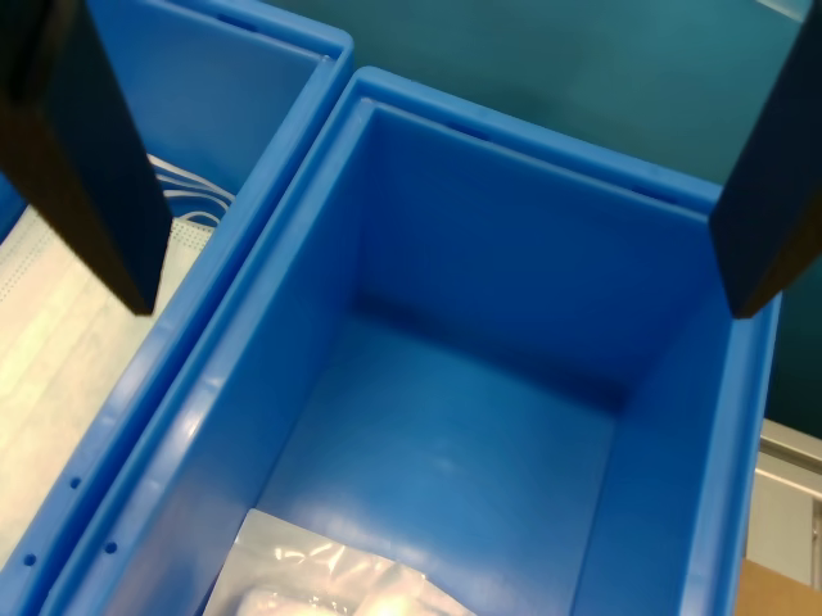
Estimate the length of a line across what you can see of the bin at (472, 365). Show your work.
True size ≈ 16.0 cm
Edges: (201, 340), (759, 427)
Apparent size = √((759 − 201)² + (427 − 340)²) = 565 px
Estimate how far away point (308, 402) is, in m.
0.354
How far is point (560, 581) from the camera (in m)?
0.327
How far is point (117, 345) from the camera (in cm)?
33.9
